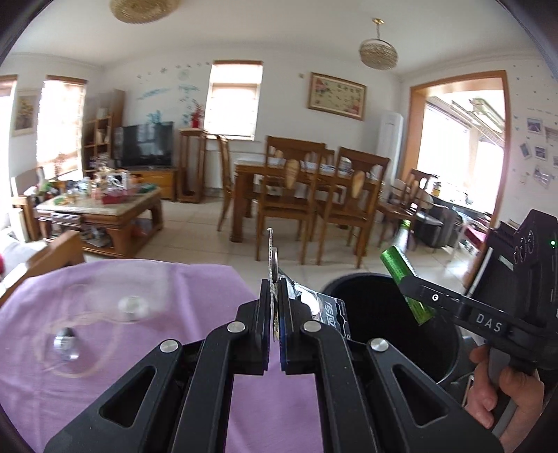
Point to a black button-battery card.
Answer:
[324,312]

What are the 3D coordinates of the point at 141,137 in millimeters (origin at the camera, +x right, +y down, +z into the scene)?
(-2197, -1595, 2841)

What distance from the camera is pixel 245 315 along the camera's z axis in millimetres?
90

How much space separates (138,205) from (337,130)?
3161mm

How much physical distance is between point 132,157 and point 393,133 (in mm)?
4369

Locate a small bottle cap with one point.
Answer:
(64, 343)

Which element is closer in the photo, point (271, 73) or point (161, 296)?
point (161, 296)

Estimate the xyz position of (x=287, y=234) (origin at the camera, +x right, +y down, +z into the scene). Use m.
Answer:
(0.149, 0.016, 2.401)

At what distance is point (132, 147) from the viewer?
288.0cm

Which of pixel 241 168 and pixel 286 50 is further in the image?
pixel 286 50

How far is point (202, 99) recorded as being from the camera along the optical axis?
2.951 meters

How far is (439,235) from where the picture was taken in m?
2.531

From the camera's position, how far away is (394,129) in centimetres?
279.0

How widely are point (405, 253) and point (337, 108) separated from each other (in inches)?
100.01

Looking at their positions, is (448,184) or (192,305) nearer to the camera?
(192,305)

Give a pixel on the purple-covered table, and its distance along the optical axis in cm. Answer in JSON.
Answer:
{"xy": [122, 348], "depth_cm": 18.9}

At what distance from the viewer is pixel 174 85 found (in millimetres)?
2796

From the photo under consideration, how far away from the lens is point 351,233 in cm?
234.0

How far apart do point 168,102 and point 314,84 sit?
2495mm

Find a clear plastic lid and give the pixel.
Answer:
(118, 296)

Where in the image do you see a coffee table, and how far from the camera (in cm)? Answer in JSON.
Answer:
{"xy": [101, 216], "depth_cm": 130.6}

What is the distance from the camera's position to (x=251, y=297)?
319 mm
